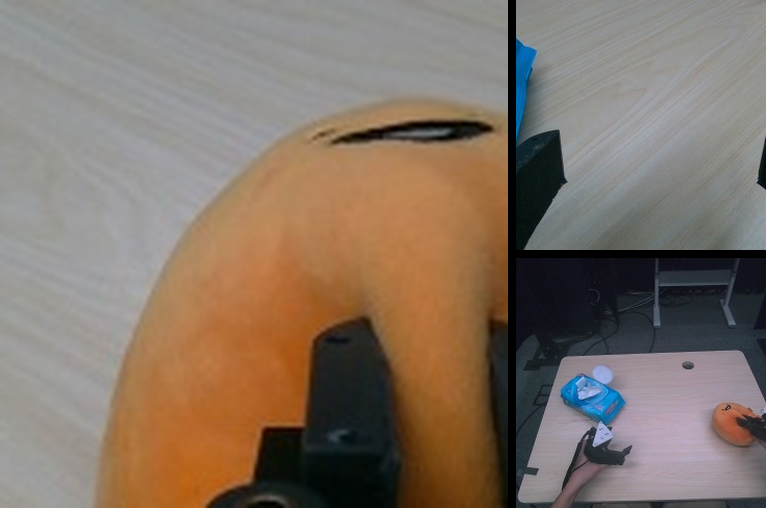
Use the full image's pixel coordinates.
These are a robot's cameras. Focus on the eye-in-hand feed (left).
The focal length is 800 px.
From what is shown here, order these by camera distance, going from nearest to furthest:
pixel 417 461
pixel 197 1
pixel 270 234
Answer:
pixel 417 461
pixel 270 234
pixel 197 1

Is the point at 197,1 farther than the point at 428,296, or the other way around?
the point at 197,1

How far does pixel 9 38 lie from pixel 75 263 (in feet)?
0.441

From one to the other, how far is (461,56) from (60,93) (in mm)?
150

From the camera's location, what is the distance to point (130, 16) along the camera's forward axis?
1.127ft

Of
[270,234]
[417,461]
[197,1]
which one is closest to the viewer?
[417,461]

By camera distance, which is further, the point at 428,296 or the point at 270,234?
the point at 270,234

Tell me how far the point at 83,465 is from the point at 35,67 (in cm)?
17.9

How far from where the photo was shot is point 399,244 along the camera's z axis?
4.24 inches

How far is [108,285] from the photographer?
0.243 m

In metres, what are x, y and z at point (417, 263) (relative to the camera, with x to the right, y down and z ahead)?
(0.022, 0.001, 0.104)

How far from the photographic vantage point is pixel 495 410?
0.088 m

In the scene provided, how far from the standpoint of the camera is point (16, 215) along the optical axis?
0.269 meters

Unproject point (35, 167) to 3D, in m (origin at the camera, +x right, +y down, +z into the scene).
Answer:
(-0.073, -0.028, 0.285)

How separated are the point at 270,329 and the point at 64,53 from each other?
9.73 inches

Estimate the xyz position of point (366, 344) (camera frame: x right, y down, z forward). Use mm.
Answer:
(13, 11, 94)

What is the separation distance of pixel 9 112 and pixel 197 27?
0.081 metres

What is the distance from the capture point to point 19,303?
24.3cm

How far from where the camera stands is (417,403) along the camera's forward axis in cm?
8.9

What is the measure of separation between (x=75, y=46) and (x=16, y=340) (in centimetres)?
14.6

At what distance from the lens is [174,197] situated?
0.875 feet

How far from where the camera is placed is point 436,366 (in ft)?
0.298
